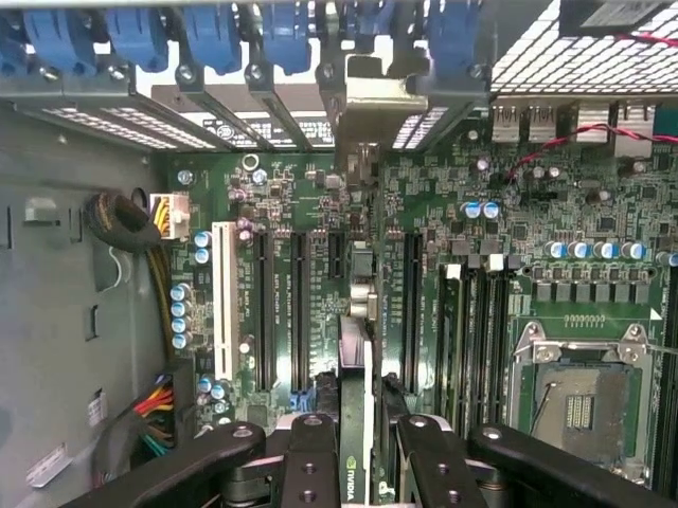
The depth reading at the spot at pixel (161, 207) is 8.1 in.
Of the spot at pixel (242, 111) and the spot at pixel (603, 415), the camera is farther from the spot at pixel (603, 415).
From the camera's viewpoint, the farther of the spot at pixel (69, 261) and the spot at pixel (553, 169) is the spot at pixel (553, 169).
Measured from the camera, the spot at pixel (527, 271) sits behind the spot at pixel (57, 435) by 2.6 in.
